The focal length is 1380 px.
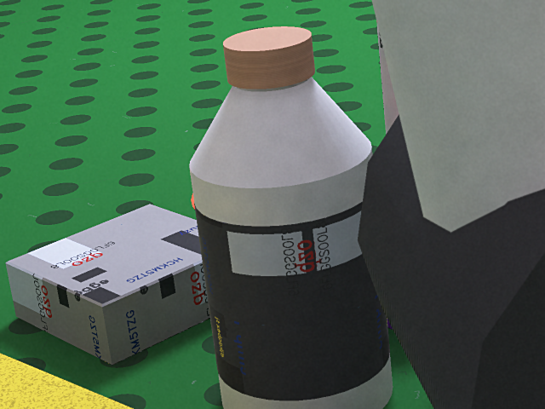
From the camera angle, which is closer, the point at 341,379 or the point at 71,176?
the point at 341,379

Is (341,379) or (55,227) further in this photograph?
(55,227)

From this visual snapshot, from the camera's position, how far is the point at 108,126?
0.846 metres

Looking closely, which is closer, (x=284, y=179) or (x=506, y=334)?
(x=506, y=334)

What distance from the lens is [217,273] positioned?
1.561 ft

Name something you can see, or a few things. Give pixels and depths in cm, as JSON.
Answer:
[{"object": "box", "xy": [115, 284], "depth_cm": 55.9}]

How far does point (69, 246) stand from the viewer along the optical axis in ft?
1.972

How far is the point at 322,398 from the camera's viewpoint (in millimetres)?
480

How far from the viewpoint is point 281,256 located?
0.460 meters

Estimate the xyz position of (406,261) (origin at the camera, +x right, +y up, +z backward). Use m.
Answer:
(0.031, -0.013, -0.319)

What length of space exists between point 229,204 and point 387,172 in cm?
12.1

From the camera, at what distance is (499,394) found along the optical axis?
0.268m

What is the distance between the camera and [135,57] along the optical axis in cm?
99.1

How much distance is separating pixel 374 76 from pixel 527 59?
2.037 feet

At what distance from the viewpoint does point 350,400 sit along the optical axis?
48.5 centimetres

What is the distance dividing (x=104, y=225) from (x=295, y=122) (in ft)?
0.613

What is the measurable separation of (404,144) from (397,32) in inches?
2.48

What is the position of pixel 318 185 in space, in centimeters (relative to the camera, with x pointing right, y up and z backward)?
(1.5, 0.6, -45.3)
